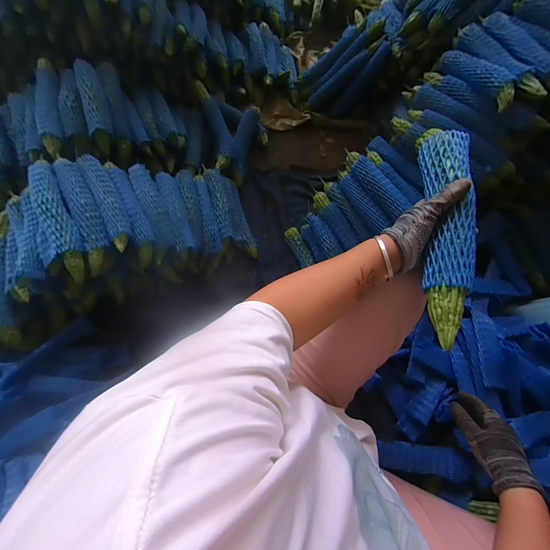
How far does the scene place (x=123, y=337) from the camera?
767 mm

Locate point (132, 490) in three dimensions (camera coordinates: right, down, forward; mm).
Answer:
(-55, 84, 104)

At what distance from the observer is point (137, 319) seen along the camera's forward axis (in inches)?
30.72

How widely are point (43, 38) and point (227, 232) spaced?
2.449 ft

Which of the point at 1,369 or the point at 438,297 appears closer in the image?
the point at 438,297

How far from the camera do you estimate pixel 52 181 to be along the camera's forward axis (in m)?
0.595

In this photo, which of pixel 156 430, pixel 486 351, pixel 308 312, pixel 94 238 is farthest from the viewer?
pixel 486 351

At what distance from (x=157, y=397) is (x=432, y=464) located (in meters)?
0.731

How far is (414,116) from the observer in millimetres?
722

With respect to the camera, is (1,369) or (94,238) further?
(1,369)

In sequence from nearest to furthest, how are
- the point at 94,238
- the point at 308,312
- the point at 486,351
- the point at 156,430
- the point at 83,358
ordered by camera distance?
the point at 156,430 → the point at 308,312 → the point at 94,238 → the point at 486,351 → the point at 83,358

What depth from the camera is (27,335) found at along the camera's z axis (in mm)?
678

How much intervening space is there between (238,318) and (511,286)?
83.8cm

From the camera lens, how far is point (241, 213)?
0.865 meters

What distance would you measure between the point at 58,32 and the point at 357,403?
1.310 meters

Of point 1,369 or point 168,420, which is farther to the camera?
point 1,369

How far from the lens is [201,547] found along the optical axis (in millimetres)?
95

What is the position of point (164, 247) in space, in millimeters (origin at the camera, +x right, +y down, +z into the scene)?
(-270, -66, 659)

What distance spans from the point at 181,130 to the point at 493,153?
2.849ft

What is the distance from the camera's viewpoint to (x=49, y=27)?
2.436 feet

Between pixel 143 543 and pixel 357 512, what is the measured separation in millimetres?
191

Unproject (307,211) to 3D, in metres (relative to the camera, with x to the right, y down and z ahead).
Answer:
(0.107, -0.207, 0.881)

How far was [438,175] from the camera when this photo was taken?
0.374m
